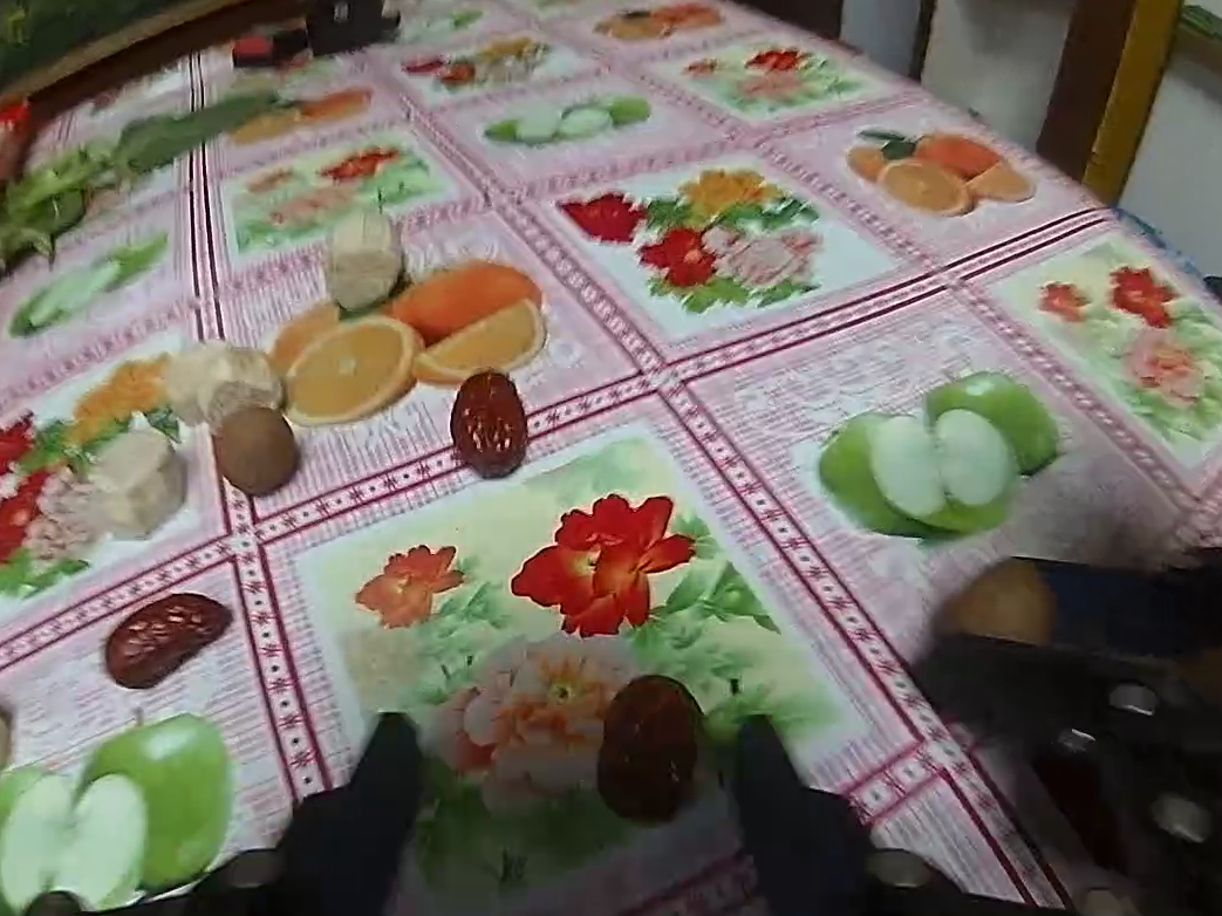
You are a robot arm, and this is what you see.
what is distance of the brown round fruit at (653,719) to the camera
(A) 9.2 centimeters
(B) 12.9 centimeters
(B)
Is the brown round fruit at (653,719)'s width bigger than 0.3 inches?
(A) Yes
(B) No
(A)
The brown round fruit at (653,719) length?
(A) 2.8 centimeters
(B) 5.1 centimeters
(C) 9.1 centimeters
(A)
